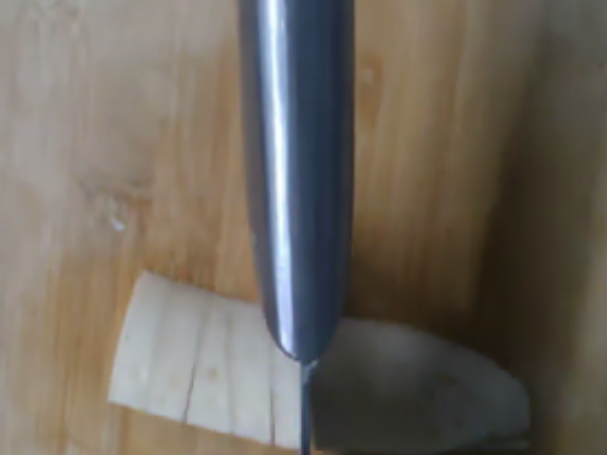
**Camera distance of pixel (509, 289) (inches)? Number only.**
10.8

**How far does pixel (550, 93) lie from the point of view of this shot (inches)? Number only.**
10.4

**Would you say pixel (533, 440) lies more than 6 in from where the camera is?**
Yep.

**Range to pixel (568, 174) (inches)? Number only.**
10.5

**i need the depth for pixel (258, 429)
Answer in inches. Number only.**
10.4

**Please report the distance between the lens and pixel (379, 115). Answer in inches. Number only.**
10.6

